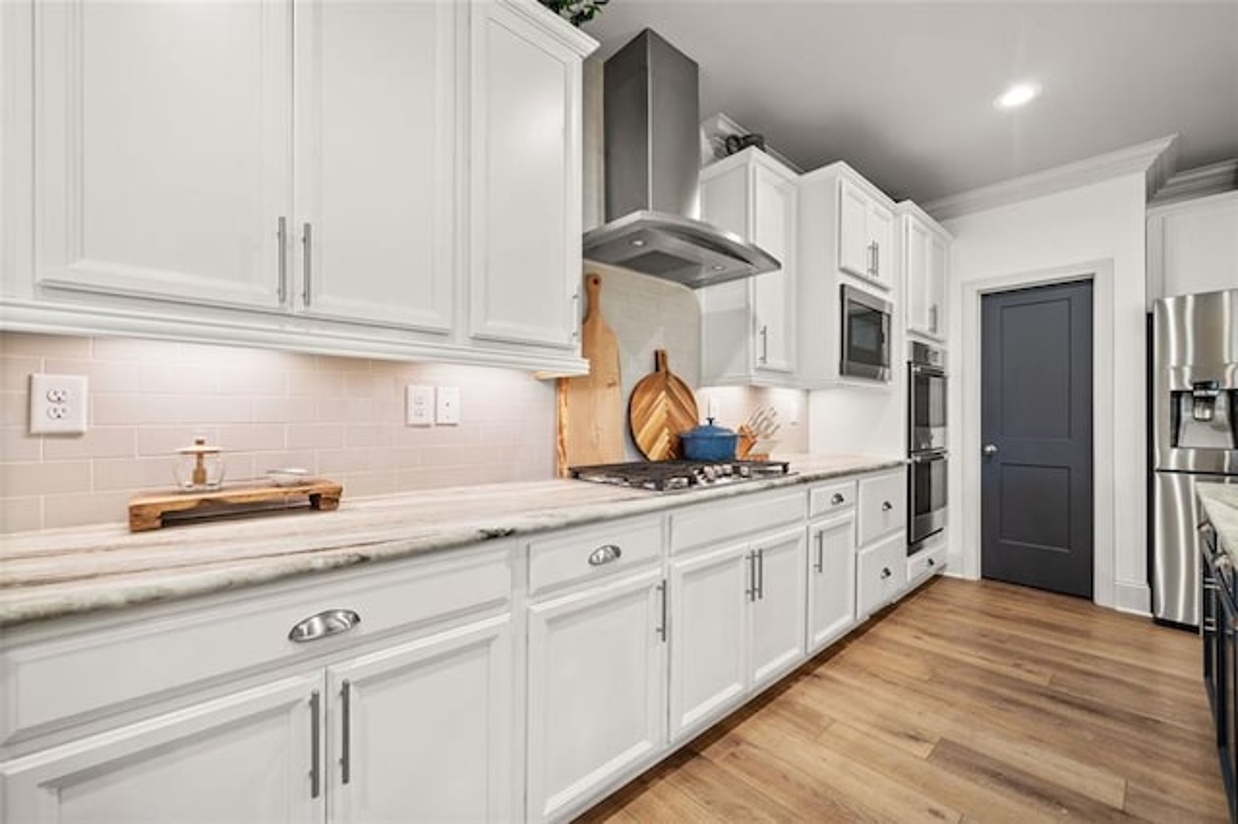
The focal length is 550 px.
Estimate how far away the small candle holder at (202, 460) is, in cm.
127.6
